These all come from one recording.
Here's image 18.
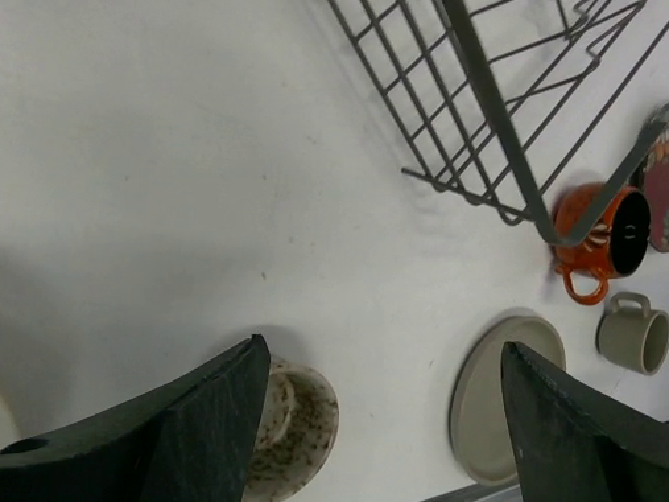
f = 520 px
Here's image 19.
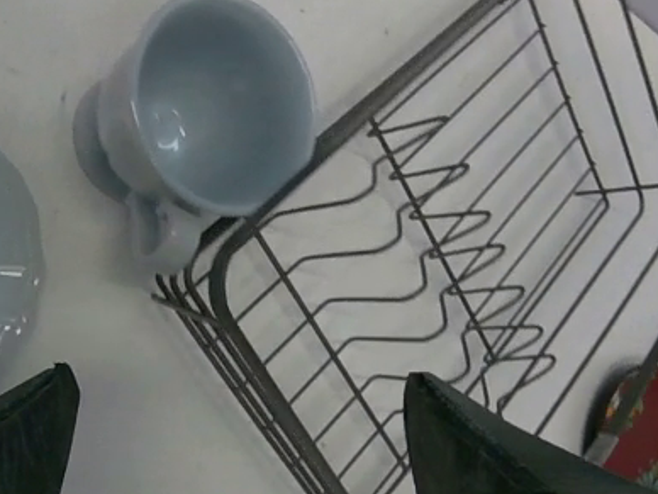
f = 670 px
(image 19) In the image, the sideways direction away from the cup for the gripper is right.
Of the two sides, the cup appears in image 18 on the right.
